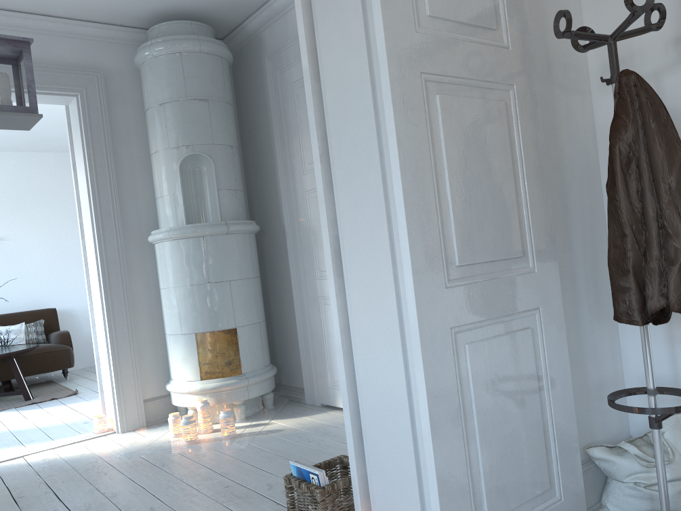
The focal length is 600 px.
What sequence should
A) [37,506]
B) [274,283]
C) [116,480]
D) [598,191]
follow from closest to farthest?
[598,191], [37,506], [116,480], [274,283]

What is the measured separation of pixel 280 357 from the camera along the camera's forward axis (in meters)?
4.66

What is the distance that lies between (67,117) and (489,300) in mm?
3672

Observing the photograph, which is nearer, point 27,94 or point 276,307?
point 27,94

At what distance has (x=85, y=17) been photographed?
4.06 metres

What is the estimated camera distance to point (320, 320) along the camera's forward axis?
13.4ft

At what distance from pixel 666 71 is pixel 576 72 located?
1.01 ft

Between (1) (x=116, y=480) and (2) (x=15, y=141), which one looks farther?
(2) (x=15, y=141)

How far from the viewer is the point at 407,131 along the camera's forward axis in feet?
5.36

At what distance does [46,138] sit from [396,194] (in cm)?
660

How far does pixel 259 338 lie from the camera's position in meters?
4.15

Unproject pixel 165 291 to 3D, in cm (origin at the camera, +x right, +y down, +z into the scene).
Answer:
(-118, 24, 406)

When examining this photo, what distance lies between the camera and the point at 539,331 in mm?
1919

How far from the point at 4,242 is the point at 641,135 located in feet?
24.5

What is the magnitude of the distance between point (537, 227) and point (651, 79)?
2.49ft

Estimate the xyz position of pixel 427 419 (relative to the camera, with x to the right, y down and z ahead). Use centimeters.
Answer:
(23, 44, 160)

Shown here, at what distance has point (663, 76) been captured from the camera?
2.14 m

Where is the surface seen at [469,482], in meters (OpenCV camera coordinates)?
(0.36, 0.64, 1.68)

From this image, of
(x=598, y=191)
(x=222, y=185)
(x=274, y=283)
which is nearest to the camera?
(x=598, y=191)

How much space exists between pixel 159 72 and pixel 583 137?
9.39 feet

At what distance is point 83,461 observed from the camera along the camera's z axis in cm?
350

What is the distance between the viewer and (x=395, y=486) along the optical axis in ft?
5.76

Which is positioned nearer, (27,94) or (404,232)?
(404,232)
